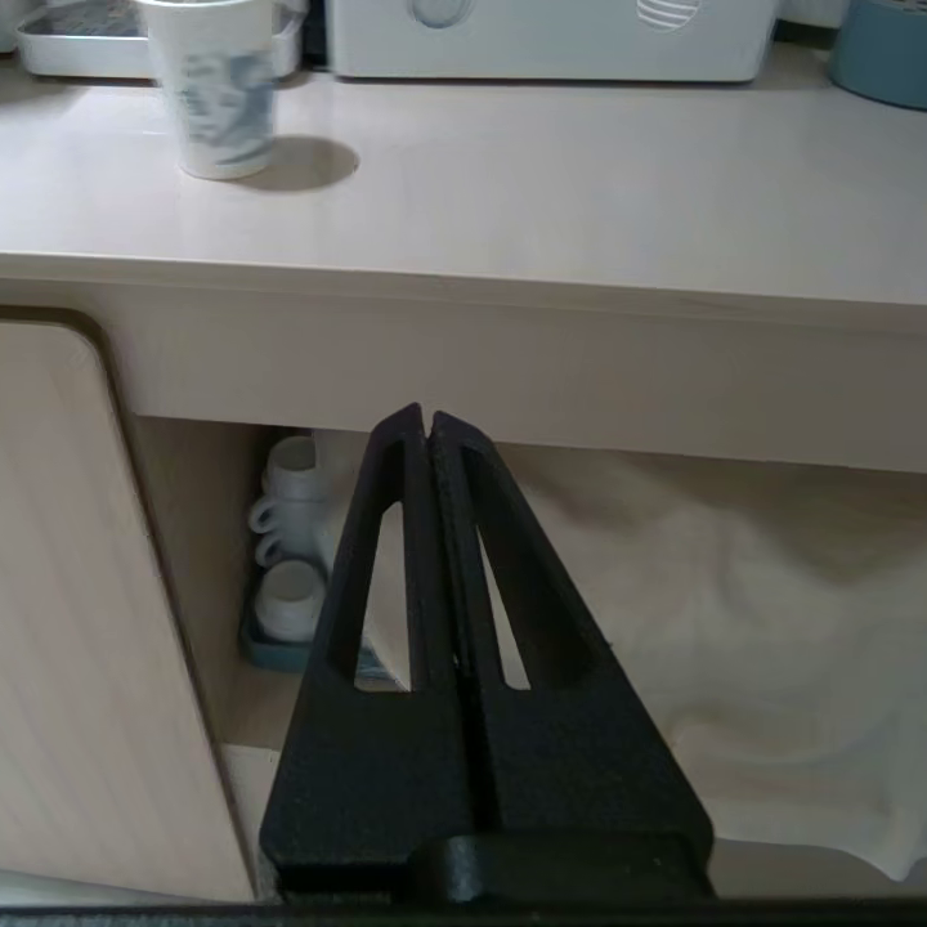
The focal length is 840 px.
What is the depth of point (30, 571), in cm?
57.2
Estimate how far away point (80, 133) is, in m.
0.508
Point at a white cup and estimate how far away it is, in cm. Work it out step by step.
Pixel: (225, 111)
Endpoints: (162, 89), (274, 89)
Size in pixels = 274 - 162 = 112 px
Real size ≈ 5.7 cm
Depth = focal length * real size / size in pixels = 840 * 5.7 / 112 = 42.8 cm
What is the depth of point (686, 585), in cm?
66.0
